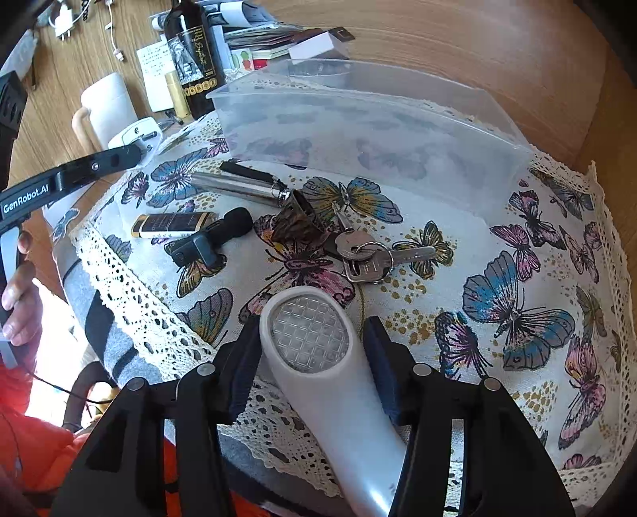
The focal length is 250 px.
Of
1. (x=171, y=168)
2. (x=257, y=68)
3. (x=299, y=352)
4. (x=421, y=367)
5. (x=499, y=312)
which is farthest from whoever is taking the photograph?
(x=257, y=68)

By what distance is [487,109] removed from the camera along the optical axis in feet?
0.55

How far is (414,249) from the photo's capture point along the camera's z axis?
14.5 cm

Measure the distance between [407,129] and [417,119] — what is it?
1.1cm

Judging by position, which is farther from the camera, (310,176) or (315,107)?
(310,176)

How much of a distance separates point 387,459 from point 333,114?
7.75 inches

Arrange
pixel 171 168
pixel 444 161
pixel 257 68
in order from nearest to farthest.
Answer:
pixel 444 161
pixel 171 168
pixel 257 68

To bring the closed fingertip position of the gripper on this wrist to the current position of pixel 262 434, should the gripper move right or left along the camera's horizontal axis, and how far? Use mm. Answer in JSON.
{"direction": "left", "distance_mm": 24}

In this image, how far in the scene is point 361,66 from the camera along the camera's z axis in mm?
216

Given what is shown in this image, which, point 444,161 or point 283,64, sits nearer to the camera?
point 444,161

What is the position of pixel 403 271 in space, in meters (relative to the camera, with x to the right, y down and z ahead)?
(0.055, 0.005, 0.141)

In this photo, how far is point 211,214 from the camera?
16.8 cm

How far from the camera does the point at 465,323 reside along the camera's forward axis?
4.70 inches

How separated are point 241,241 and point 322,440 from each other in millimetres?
128

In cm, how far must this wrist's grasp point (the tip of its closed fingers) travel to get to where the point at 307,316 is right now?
2.4

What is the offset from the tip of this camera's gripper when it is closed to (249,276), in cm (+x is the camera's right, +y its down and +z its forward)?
(-3.9, -2.9, 1.5)

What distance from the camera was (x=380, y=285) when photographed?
0.14m

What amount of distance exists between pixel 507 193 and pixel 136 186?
342 mm

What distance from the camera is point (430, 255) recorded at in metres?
0.14

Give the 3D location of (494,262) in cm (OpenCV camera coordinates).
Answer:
(12.9, -0.1, 14.0)

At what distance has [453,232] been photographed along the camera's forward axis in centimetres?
15.6

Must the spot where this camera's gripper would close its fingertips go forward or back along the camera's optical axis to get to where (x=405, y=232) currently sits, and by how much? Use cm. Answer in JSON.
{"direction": "forward", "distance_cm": 2.8}

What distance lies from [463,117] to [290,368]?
33.7 cm

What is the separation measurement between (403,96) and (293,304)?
29.6 centimetres

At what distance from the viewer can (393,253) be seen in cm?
14.4

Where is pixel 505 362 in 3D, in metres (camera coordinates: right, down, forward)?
(0.109, 0.056, 0.099)

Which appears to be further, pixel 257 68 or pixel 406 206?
pixel 257 68
